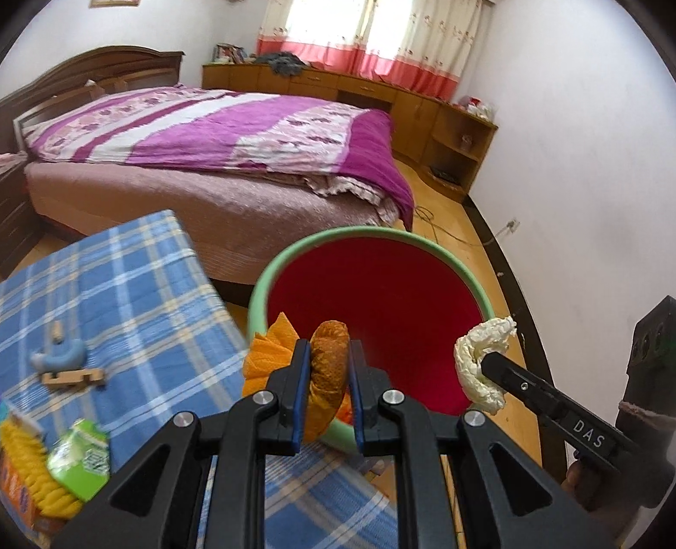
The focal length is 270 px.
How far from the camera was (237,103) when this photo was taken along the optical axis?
4.289ft

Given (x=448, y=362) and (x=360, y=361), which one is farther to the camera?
(x=448, y=362)

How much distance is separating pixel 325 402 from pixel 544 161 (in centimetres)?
172.4

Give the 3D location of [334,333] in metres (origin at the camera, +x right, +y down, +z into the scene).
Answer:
(-0.002, 0.026, 0.116)

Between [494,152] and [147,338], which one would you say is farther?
[494,152]

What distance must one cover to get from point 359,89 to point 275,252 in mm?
2550

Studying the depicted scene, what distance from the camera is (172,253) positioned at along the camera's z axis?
10.32 inches

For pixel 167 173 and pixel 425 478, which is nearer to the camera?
pixel 425 478

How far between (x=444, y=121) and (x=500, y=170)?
0.829m

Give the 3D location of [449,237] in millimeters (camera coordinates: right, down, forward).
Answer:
(739, -248, 1633)

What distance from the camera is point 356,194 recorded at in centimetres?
58.3

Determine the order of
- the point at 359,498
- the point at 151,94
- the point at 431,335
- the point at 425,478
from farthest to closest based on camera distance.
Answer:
the point at 151,94 > the point at 431,335 > the point at 359,498 > the point at 425,478

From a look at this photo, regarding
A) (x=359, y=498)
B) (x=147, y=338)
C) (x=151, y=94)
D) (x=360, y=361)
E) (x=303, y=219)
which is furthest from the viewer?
(x=151, y=94)

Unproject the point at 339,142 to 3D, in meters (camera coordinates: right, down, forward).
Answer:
(0.007, -0.467, 0.853)

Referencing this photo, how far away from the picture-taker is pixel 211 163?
611 mm

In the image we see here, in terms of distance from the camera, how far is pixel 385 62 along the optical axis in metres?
2.303

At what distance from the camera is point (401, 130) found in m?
2.425

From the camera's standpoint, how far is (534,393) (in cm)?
11.3

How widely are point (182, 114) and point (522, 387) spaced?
1.566 m

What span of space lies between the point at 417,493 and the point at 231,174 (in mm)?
724

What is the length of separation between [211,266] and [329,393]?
2.264 feet

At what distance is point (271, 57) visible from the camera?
2167mm

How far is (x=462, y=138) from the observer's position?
6.746 ft
